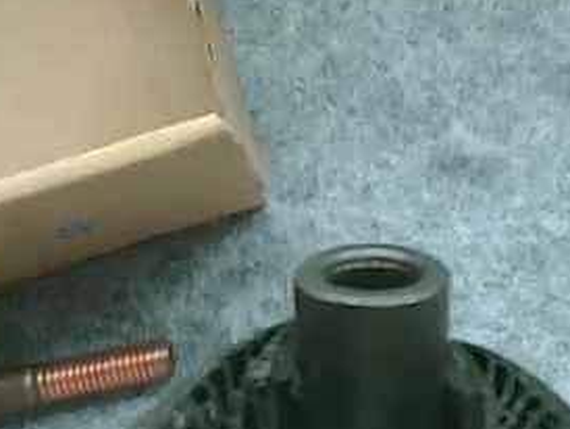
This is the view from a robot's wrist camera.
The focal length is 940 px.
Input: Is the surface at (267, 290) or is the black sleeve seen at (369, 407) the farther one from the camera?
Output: surface at (267, 290)
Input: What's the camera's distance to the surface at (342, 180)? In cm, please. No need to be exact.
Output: 22
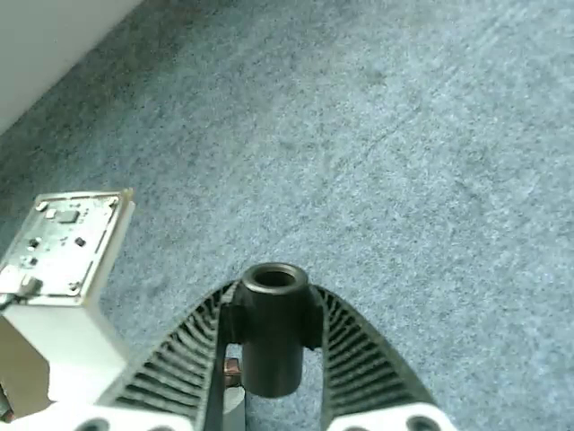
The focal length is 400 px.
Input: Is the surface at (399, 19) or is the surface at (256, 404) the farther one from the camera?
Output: surface at (399, 19)
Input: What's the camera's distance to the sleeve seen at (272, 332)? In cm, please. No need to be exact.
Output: 11
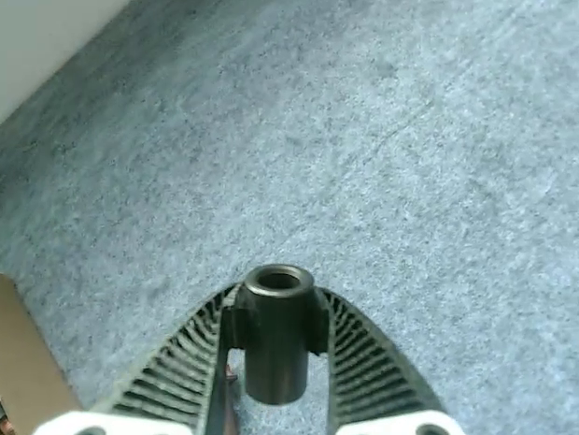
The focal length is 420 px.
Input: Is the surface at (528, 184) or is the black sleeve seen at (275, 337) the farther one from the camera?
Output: surface at (528, 184)
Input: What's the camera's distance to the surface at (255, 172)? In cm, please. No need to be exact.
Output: 28
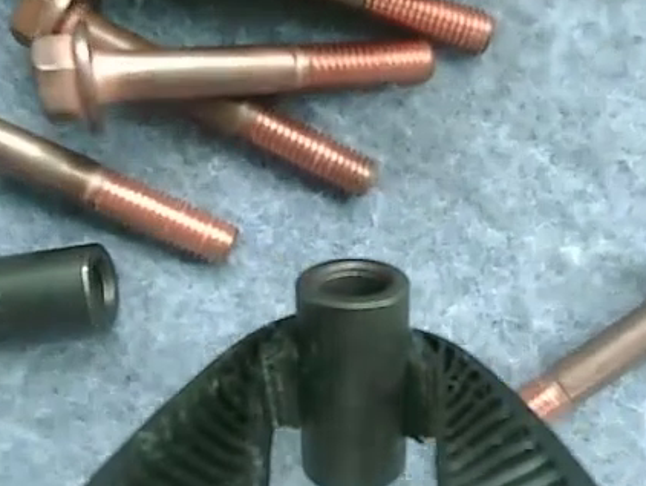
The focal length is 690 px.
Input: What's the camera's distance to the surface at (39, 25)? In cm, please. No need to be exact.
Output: 13
